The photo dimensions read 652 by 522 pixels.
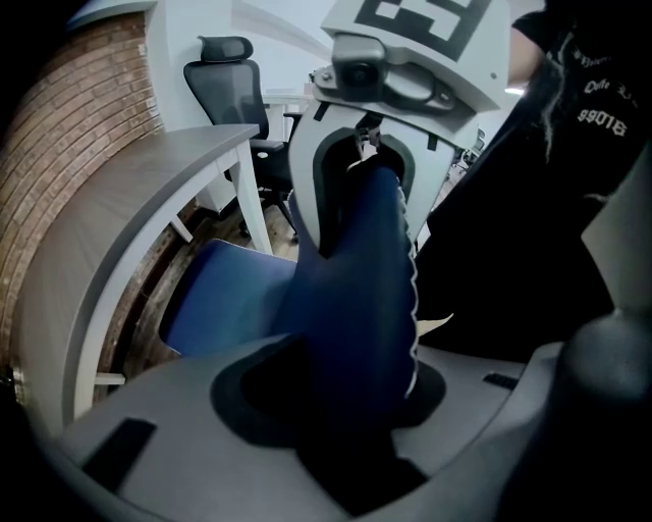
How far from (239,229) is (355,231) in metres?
1.096

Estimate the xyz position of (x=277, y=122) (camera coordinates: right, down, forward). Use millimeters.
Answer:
(-550, -1598, 1348)

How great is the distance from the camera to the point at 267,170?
67.2cm

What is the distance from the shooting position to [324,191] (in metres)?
0.103

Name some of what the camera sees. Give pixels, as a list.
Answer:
- blue seat (220,301)
- blue backrest (362,274)

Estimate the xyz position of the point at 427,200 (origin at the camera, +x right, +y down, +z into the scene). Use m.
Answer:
(0.068, -0.042, 0.088)

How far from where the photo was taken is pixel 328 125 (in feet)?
0.265

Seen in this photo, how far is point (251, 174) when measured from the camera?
0.375 m

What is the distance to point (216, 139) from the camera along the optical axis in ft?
0.759

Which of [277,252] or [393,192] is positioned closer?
[393,192]

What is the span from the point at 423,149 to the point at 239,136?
364 millimetres

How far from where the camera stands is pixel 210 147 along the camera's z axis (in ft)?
0.678

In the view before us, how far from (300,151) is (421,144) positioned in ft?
0.267

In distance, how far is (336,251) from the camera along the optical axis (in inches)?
4.80

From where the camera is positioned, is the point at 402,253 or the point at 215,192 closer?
the point at 402,253

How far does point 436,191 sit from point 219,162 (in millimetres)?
383

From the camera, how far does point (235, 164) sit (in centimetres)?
31.9

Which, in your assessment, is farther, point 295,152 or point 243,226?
point 243,226
